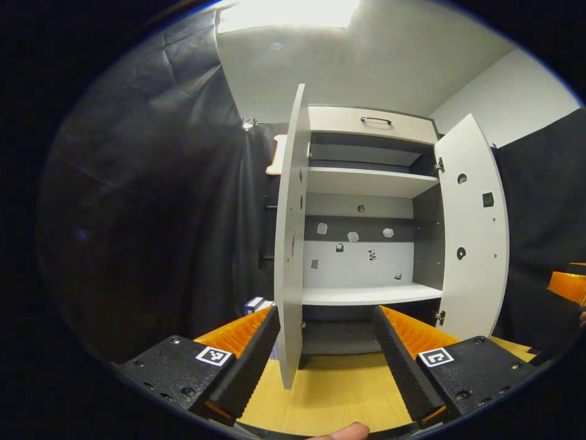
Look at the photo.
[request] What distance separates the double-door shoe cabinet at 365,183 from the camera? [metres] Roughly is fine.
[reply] Around 0.66 m.
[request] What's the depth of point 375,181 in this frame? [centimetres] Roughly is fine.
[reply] Around 63 cm.
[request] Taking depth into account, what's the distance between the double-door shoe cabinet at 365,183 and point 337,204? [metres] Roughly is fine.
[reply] Around 0.20 m.
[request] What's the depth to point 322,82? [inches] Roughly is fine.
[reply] Around 66 in.
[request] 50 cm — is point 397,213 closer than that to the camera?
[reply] No.
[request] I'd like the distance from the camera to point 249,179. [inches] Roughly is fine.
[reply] Around 42 in.
